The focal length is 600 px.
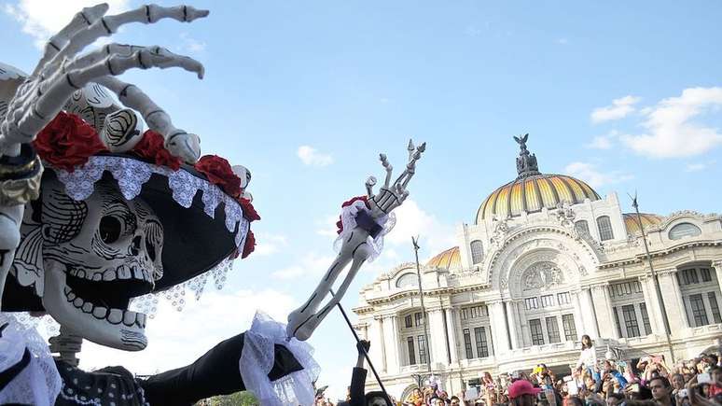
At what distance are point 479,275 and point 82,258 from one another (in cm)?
4049

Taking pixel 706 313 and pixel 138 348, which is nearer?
pixel 138 348

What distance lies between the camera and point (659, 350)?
36.2 meters

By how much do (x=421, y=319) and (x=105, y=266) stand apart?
138 feet

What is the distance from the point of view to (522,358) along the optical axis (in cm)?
3778

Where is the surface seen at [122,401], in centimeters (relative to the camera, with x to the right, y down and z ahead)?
(-131, 110, 329)

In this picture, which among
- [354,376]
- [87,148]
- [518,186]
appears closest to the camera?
[87,148]

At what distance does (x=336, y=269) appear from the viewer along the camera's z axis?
3.47 metres

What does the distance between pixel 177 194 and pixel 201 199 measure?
1.02ft

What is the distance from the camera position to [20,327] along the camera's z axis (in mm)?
2729

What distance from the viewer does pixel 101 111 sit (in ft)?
12.6

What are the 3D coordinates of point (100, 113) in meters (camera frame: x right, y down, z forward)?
(-1.68, -0.58, 3.83)

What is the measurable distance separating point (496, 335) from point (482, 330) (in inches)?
94.4

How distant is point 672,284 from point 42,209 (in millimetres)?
40447

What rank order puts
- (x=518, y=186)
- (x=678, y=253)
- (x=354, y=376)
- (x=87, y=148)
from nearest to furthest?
(x=87, y=148), (x=354, y=376), (x=678, y=253), (x=518, y=186)

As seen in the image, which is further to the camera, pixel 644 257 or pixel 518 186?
pixel 518 186

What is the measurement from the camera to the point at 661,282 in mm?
37688

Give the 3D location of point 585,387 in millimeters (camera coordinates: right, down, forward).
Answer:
(4239, 3490, 11258)

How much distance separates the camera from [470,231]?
4644 cm

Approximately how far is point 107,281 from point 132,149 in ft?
2.57

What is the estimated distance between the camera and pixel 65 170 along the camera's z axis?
3.15 metres

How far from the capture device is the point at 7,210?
7.21 feet

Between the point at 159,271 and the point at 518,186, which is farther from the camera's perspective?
the point at 518,186
